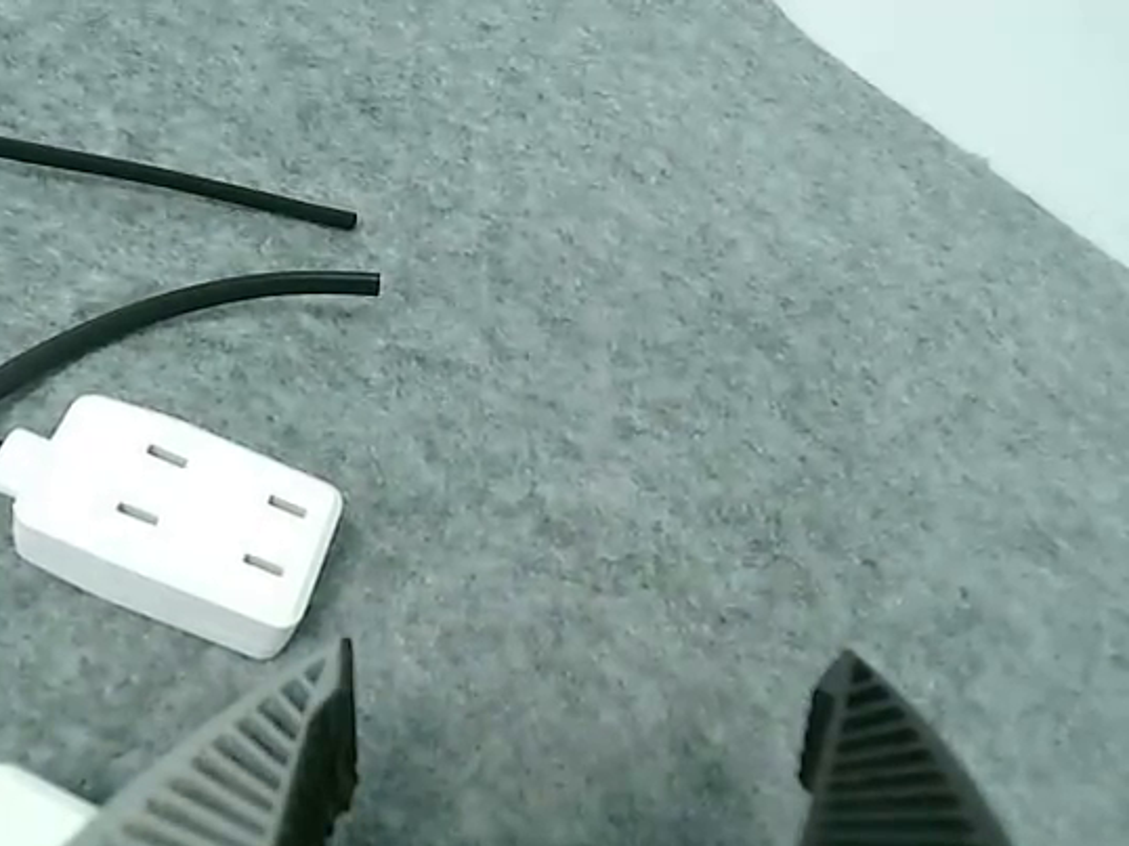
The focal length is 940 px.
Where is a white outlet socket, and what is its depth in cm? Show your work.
Pixel: (175, 515)
Edges: (121, 606), (192, 426)
Span in pixels = √((192 − 121)² + (606 − 426)²) = 193 px
Real span ≈ 3.3 cm
Depth = focal length × real span / span in pixels = 940 × 3.3 / 193 = 16.1 cm
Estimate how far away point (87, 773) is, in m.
0.152
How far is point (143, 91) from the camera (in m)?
0.229
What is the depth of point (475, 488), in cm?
20.5
